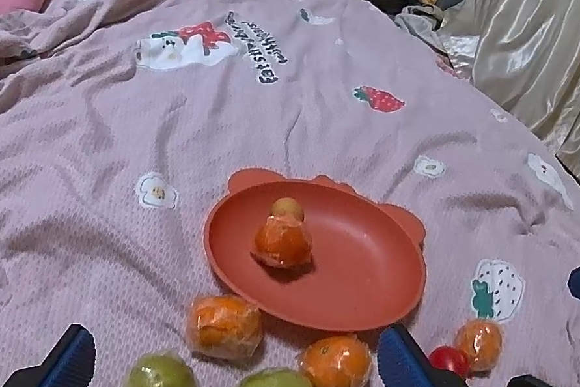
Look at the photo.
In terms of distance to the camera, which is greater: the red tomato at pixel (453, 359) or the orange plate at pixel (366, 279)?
orange plate

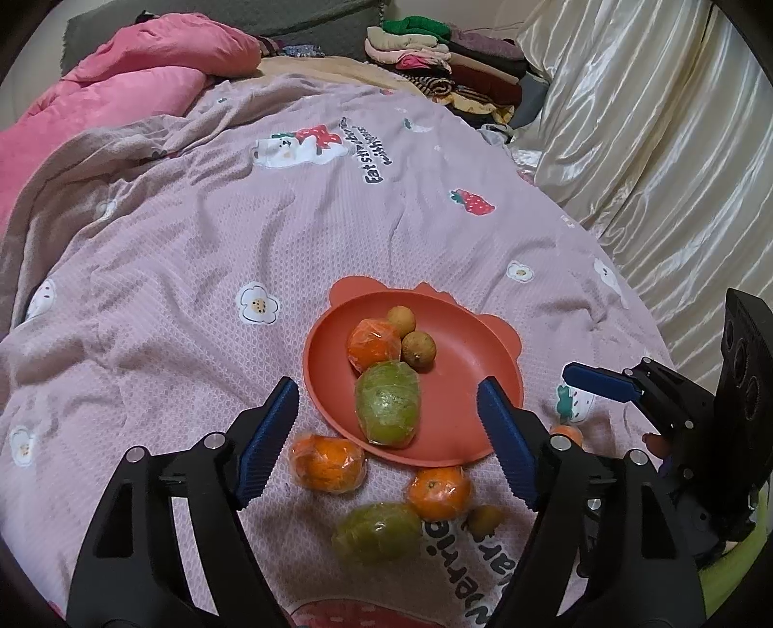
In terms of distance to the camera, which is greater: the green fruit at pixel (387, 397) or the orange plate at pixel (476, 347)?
orange plate

